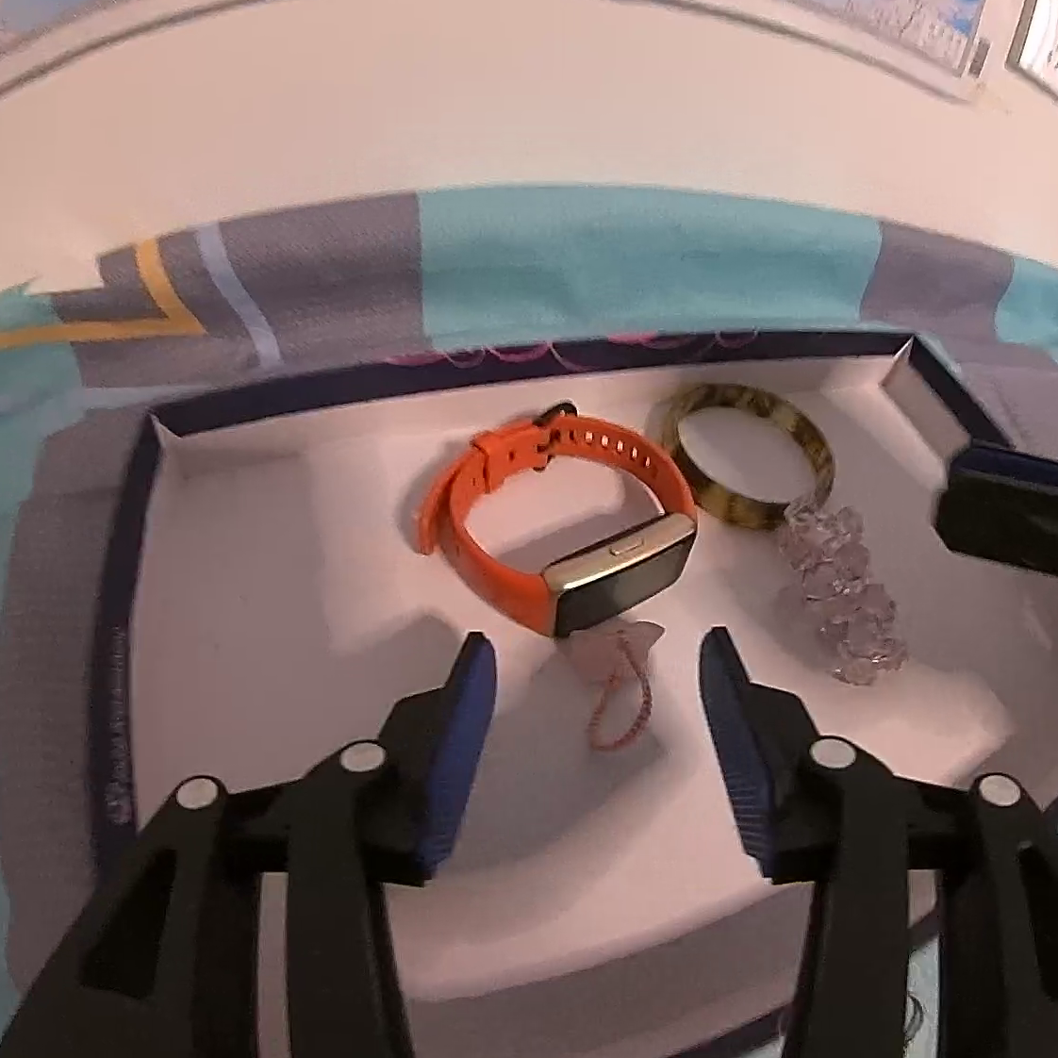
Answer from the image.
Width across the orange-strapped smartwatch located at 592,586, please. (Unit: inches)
Just about 2.6 inches.
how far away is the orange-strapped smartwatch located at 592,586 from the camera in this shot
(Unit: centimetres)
13.2 centimetres.
